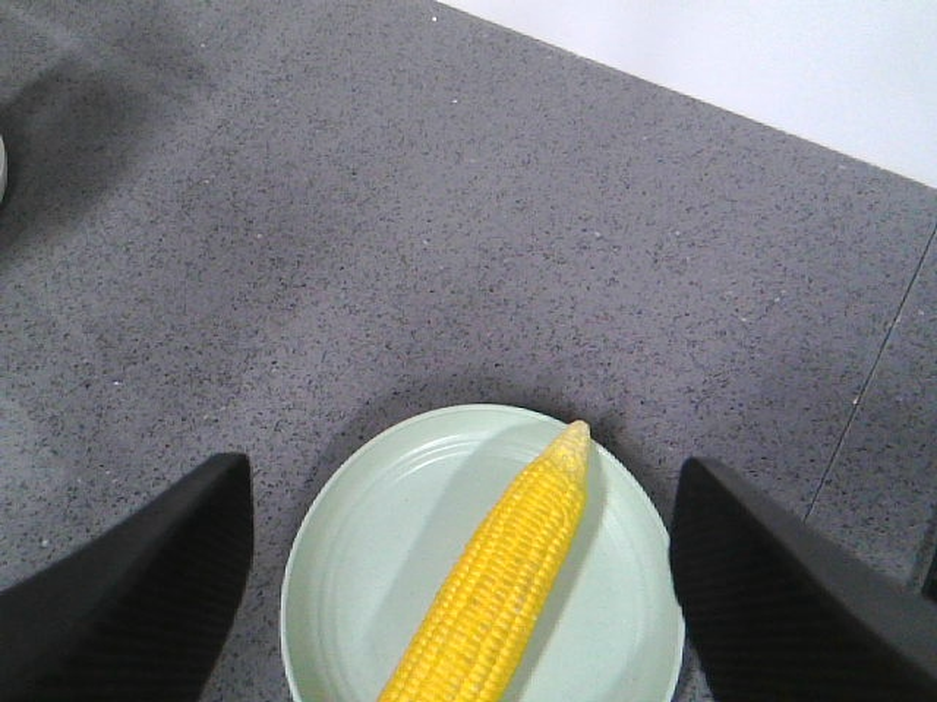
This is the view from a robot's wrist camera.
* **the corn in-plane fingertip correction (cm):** 0 to the left, 18 down
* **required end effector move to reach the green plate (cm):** 4 to the left, 17 down, 22 forward
